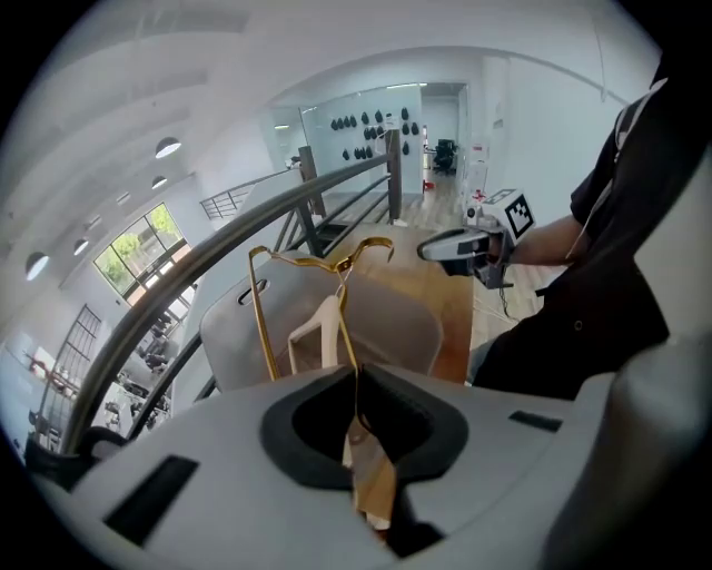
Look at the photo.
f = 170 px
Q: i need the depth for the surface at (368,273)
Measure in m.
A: Approximately 0.63 meters
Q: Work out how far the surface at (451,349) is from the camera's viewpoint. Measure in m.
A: Approximately 0.39 meters
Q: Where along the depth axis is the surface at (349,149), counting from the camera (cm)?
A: Approximately 333 centimeters
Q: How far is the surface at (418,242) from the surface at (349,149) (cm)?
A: Approximately 396 centimeters
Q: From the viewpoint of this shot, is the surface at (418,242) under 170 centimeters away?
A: Yes
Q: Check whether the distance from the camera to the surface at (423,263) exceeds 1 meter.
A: No
